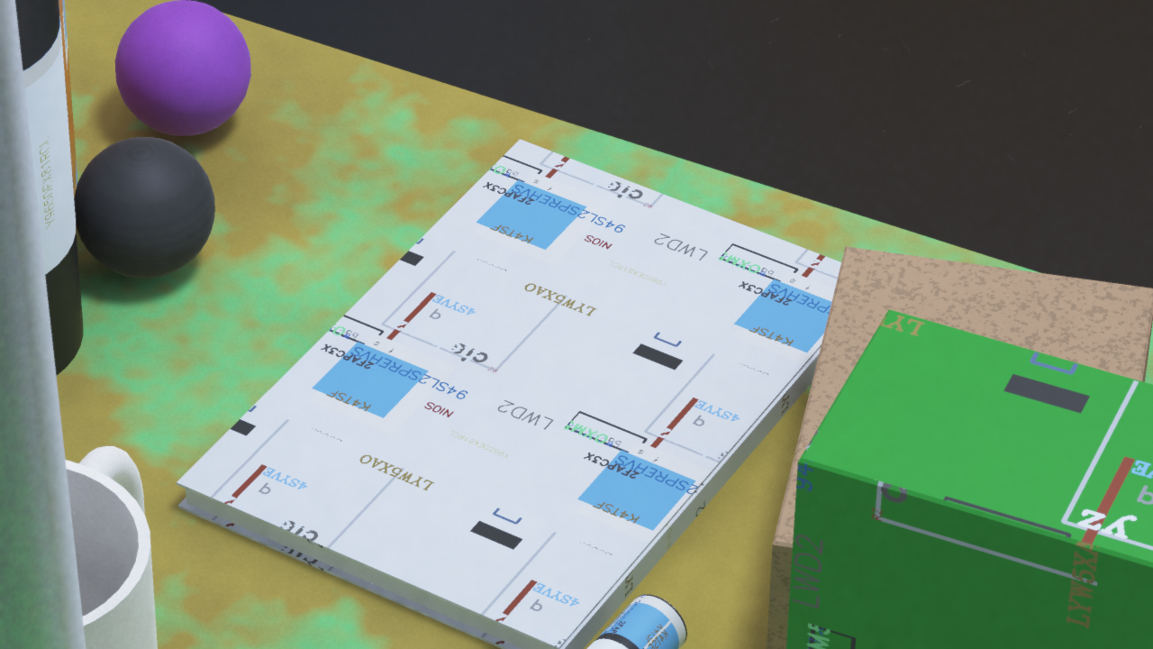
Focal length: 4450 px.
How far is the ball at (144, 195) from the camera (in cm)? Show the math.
True span: about 4.2 cm
Opposite edges: (144, 137), (144, 278)
Apparent span = 278 - 137 = 141 px
Distance = focal length * true span / apparent span = 4450 * 4.2 / 141 = 132.6 cm
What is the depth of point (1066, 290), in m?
1.28
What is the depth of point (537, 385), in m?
1.31
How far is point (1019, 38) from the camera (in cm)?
254.8
